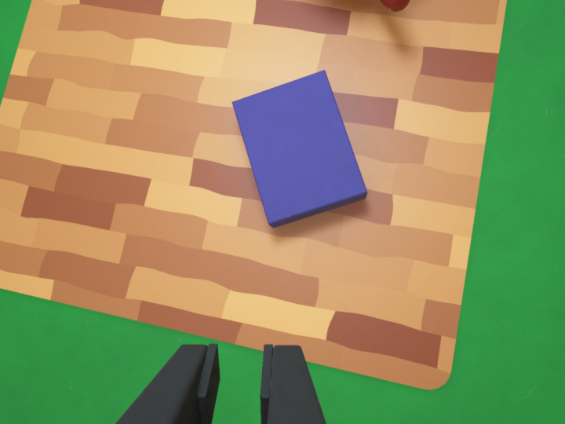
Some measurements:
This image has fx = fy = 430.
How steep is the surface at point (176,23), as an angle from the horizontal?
0°
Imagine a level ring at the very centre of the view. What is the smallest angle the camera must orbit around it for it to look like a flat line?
79°
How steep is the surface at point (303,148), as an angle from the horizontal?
0°
